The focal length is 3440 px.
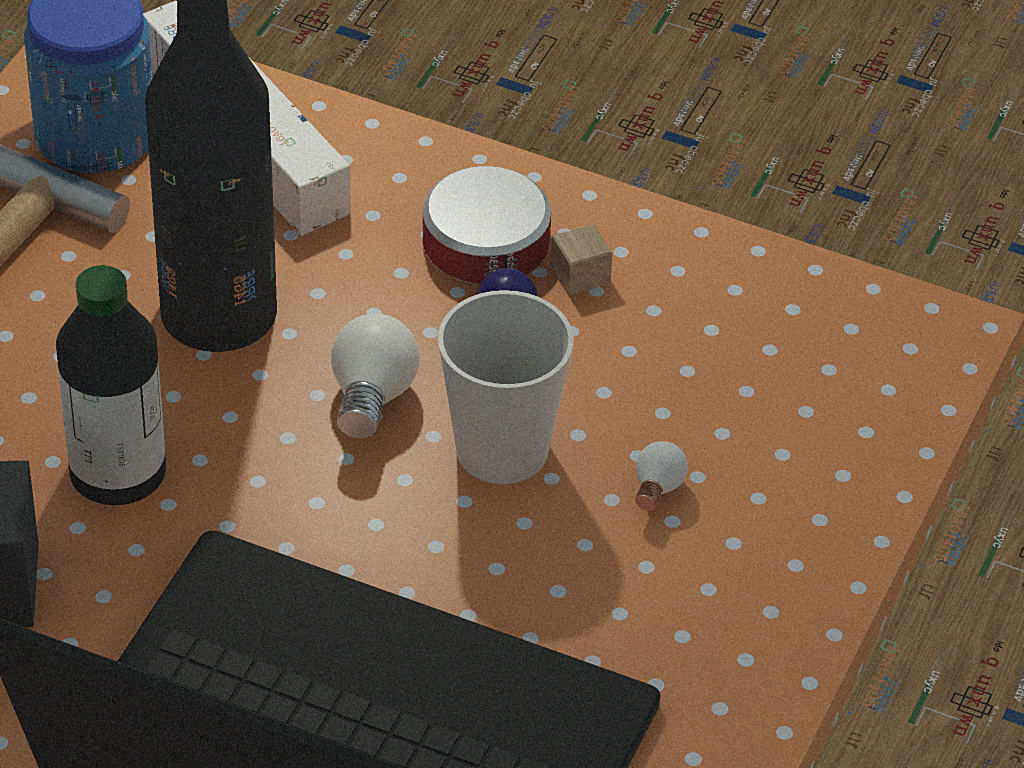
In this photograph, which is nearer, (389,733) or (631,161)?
(389,733)

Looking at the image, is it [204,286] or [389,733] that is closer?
[389,733]

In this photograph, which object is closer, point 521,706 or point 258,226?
point 521,706

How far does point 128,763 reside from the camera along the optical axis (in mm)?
1897

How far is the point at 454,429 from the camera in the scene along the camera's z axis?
2135 millimetres

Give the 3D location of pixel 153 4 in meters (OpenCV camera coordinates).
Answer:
(-0.362, -0.383, 3.469)

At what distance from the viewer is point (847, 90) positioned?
340.4cm

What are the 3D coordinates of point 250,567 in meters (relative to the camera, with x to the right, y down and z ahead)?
(-0.158, 0.111, 2.080)

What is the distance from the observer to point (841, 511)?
84.18 inches

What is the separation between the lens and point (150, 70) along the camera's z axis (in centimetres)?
230.5

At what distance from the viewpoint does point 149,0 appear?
347.3cm

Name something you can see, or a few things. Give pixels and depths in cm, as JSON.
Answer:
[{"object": "cup", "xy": [504, 381], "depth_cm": 216.4}]

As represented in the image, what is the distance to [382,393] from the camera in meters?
2.154

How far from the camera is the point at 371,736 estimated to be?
1.993 meters

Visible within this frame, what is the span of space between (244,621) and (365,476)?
14.6cm

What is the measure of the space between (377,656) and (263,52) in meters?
1.481

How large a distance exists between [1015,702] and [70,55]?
1064 mm

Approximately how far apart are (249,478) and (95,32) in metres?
0.331
